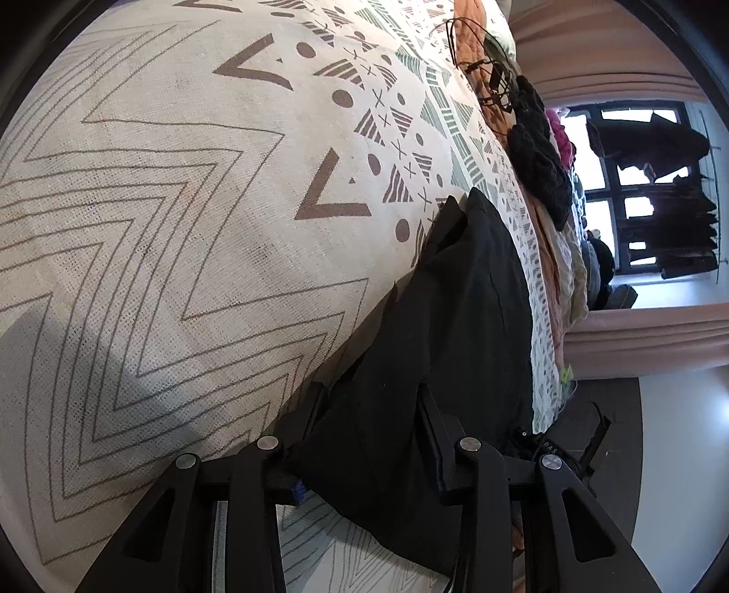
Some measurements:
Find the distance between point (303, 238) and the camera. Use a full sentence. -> The depth at point (303, 238) is 4.3 in.
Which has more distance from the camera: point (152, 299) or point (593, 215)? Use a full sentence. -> From the camera's viewpoint, the farther of point (593, 215) and point (152, 299) is point (593, 215).
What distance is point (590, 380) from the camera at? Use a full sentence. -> Measured from the camera, point (590, 380) is 65.3 in away.
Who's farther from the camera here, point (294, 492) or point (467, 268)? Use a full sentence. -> Out of point (294, 492) and point (467, 268), the one further from the camera is point (467, 268).
